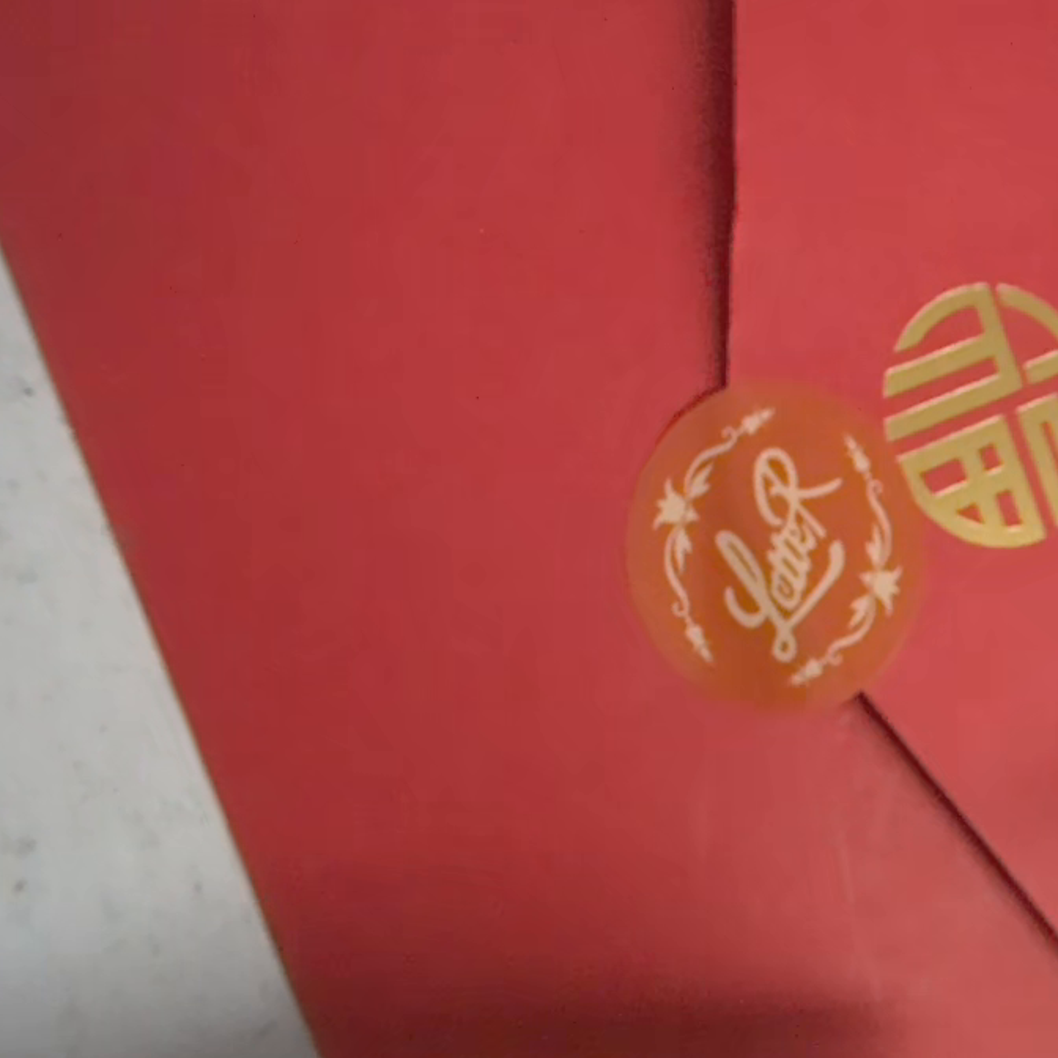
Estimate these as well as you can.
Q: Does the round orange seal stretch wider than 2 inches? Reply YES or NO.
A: NO.
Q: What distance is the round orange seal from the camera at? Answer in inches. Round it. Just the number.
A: 4
